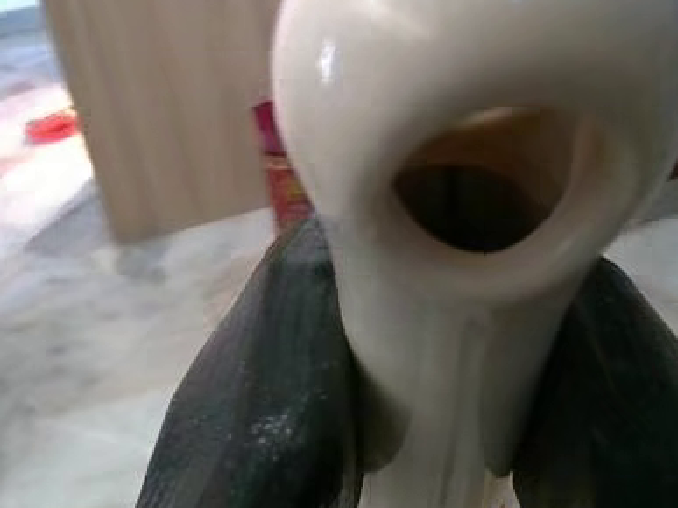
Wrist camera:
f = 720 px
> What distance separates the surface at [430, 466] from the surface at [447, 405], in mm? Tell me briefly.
The distance of the surface at [430, 466] from the surface at [447, 405] is about 12 millimetres.
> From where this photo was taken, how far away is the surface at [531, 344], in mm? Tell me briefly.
The surface at [531, 344] lies at roughly 63 millimetres from the camera.
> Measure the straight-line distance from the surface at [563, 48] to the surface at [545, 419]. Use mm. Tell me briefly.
Taking depth into account, the surface at [563, 48] and the surface at [545, 419] are 38 millimetres apart.
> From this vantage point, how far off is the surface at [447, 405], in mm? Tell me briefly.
Measured from the camera, the surface at [447, 405] is 69 millimetres away.
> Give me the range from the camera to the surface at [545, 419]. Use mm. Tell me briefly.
The surface at [545, 419] sits 72 millimetres from the camera.
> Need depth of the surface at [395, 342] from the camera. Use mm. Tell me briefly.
Looking through the camera, the surface at [395, 342] is about 65 millimetres away.
